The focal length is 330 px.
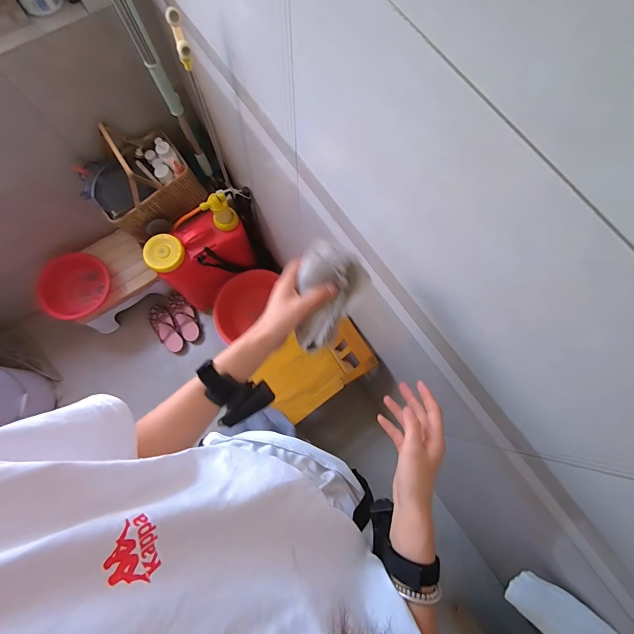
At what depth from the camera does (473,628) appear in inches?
44.31

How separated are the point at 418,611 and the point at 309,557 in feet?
0.415

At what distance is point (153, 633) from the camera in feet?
0.594

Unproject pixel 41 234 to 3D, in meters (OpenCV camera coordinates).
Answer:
(-1.031, -0.309, 1.248)

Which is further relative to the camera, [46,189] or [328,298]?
[46,189]

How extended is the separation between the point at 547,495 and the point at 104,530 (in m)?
0.607

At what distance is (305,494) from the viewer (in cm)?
34.3

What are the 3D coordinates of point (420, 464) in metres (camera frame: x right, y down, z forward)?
(0.114, 0.161, 0.366)

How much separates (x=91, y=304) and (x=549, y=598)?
1.537m

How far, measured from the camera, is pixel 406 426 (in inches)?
15.18

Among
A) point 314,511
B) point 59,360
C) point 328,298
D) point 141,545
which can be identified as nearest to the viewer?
point 141,545

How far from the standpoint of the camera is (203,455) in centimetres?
32.1

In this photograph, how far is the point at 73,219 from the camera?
4.169 feet

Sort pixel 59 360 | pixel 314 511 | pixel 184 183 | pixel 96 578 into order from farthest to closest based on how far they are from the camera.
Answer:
1. pixel 59 360
2. pixel 184 183
3. pixel 314 511
4. pixel 96 578

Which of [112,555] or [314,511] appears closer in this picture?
[112,555]

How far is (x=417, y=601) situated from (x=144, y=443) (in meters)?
0.325

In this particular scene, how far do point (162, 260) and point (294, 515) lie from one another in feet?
3.157

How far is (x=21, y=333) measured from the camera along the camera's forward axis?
1443 mm

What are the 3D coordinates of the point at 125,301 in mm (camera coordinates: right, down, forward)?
(-759, -63, 1324)

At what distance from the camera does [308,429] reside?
4.536 feet

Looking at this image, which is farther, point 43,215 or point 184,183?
point 43,215

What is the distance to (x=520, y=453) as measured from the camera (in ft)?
1.668

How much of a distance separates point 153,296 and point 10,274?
1.645ft
